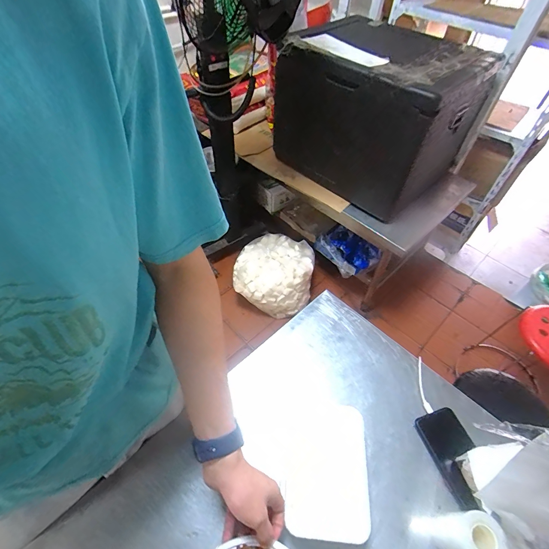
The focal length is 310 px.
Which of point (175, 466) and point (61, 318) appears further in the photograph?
point (175, 466)

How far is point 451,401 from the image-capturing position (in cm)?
55.6

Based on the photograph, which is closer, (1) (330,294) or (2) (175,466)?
(2) (175,466)

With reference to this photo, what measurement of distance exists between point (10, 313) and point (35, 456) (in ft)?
0.514

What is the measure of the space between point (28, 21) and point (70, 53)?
0.064ft

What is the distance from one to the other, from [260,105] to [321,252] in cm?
88.1

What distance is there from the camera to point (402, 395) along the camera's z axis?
0.567 meters

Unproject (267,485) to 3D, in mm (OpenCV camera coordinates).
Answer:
(-9, 265, 391)

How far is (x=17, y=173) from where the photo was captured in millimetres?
166

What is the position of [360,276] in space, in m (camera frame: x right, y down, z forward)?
(0.442, 0.012, 1.602)

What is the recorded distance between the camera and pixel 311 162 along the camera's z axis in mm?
1384

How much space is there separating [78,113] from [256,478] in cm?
41.0

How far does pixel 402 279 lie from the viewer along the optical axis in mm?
1816

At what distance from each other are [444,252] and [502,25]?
3.990 feet

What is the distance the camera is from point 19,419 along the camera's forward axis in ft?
0.846

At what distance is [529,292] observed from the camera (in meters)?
1.813

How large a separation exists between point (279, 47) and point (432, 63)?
0.564 metres

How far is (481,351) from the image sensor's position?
5.115 feet

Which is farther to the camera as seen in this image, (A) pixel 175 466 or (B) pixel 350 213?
(B) pixel 350 213

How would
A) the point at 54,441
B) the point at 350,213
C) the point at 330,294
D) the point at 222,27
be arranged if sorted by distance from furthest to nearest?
the point at 350,213 > the point at 222,27 > the point at 330,294 > the point at 54,441

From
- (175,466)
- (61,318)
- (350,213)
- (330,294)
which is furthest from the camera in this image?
(350,213)

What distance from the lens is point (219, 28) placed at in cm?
102.3

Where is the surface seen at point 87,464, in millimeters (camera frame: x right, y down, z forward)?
(-224, 228, 373)
